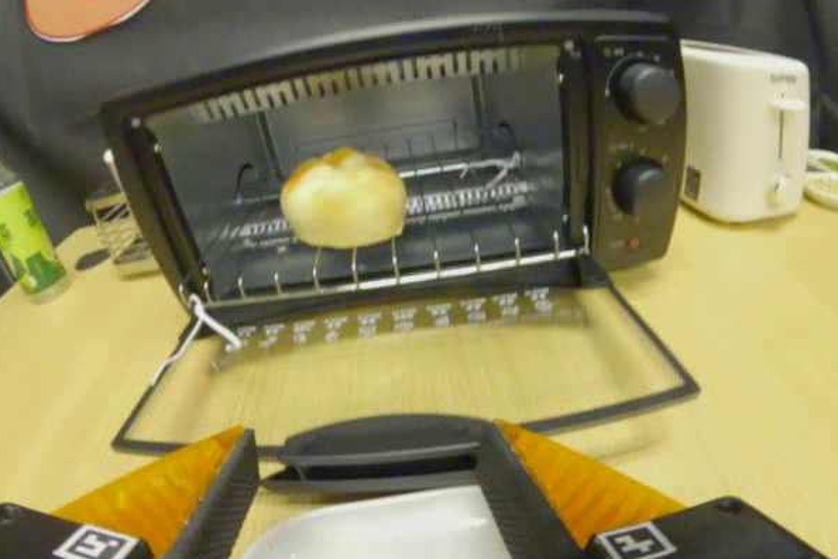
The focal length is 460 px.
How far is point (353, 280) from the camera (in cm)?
26.9
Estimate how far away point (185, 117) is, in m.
0.23
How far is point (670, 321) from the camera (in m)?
0.24
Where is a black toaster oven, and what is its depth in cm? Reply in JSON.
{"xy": [415, 164], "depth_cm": 43.1}
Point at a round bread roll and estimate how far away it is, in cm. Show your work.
Pixel: (343, 198)
Edges: (284, 215), (404, 184)
Size in pixels = √((404 − 284)² + (215 − 184)²) = 124 px
Physical size ≈ 6.9 cm
Distance from the camera = focal length × physical size ÷ size in pixels = 460 × 6.9 ÷ 124 = 25.6 cm
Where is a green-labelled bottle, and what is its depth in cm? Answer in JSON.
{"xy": [16, 223], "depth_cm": 37.9}
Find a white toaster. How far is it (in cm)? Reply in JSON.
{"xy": [745, 133], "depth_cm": 24.3}
